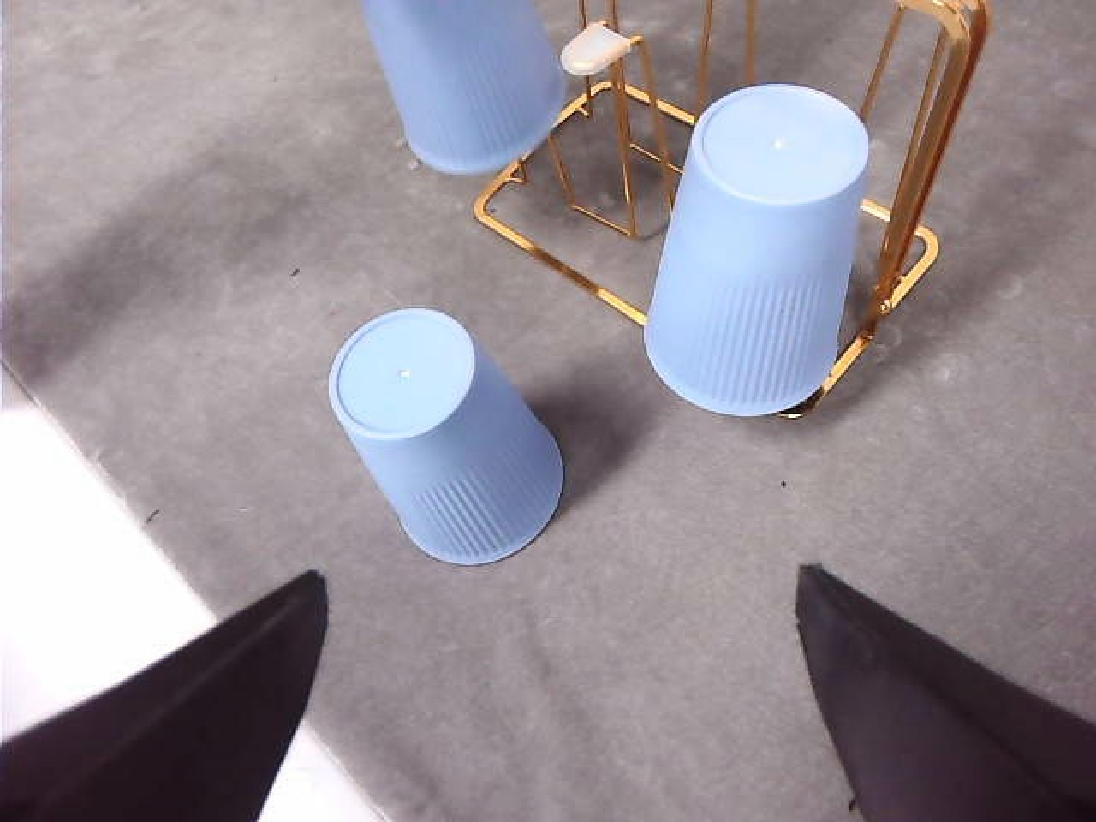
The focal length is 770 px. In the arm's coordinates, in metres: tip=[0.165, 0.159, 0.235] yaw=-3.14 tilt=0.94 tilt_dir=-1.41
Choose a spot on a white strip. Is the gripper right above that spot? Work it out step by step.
White strip: at (86, 583)
Spot straight below the gripper: (677, 770)
Offset right in the image ≈ -0.284 m
Offset up in the image ≈ 0.087 m
Image right, in the arm's axes = (cos(yaw), sin(yaw)) = (cos(-3.14), sin(-3.14)) = (-1.000, -0.002)
Image up, in the arm's axes = (-sin(yaw), cos(yaw)) = (0.002, -1.000)
Move = offset right × image right + offset up × image up = -0.284 × (-1.000, -0.002) + 0.087 × (0.002, -1.000) = (0.284, -0.086) m
Target = tip + move = (0.165, 0.159) + (0.284, -0.086) = (0.449, 0.073) m
Distance to move = √(0.284² + (-0.086)²) = 0.297 m
Lined up (within 0.02 m)? 0.297 ≥ 0.02, so no
